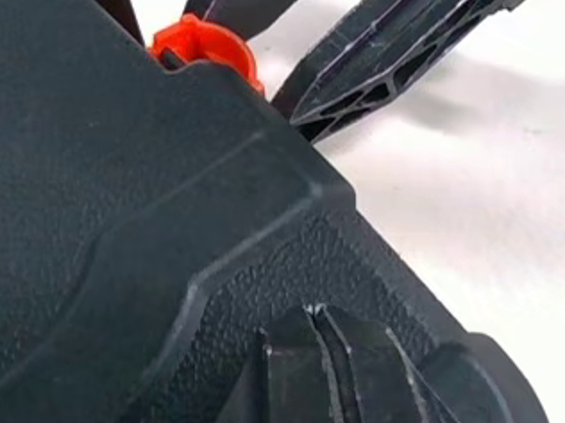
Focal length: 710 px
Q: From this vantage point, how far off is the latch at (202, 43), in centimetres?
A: 16.3 centimetres
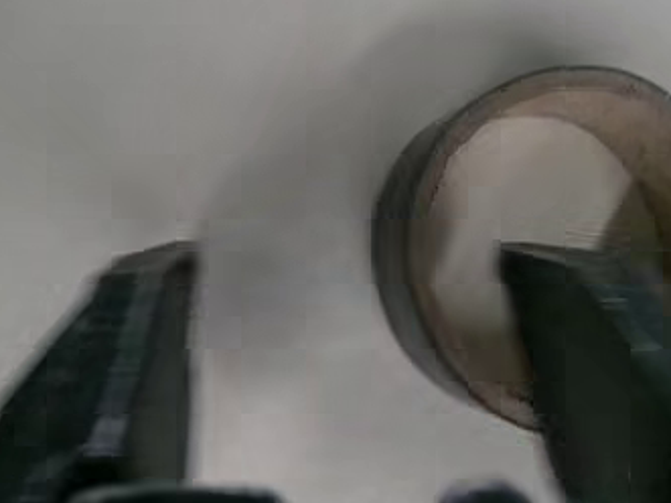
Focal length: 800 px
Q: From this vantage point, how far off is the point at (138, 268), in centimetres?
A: 9.8 centimetres
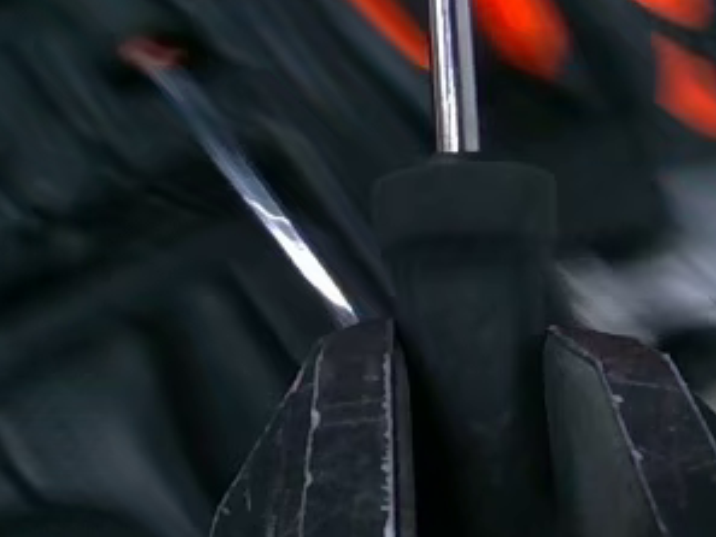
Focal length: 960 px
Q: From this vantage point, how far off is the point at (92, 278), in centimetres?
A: 20.2 centimetres
